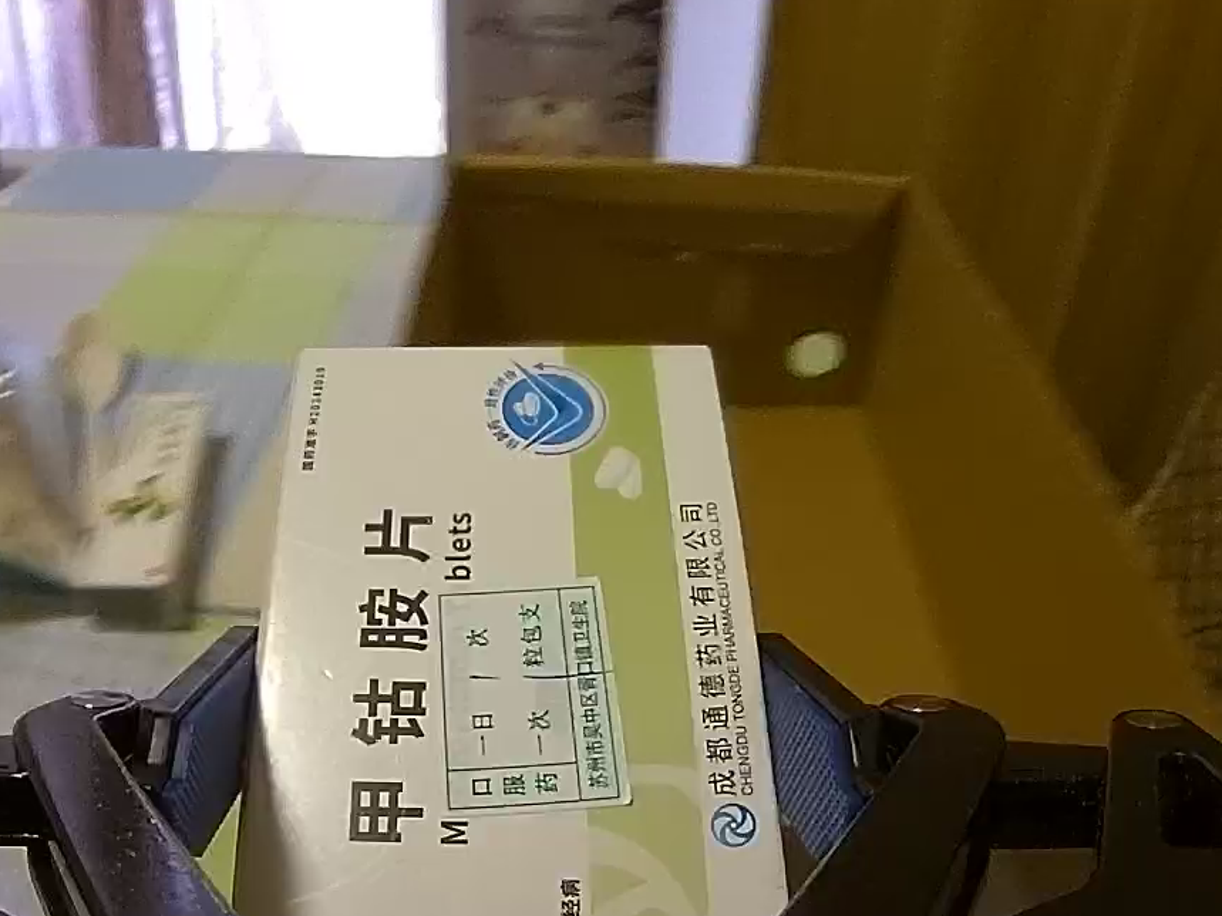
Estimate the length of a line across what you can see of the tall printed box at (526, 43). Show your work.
True size ≈ 13.1 cm
Edges: (441, 43), (667, 43)
Size in the image = 667 − 441 = 226 px
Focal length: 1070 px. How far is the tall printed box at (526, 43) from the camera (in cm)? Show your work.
Depth = focal length × true size / size in the image = 1070 × 13.1 / 226 = 62.0 cm
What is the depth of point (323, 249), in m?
0.66
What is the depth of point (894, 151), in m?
0.76
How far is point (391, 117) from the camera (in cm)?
160.2
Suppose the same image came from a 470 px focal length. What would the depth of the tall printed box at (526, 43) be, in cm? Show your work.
Depth = focal length × true size / size in the image = 470 × 13.1 / 226 = 27.2 cm
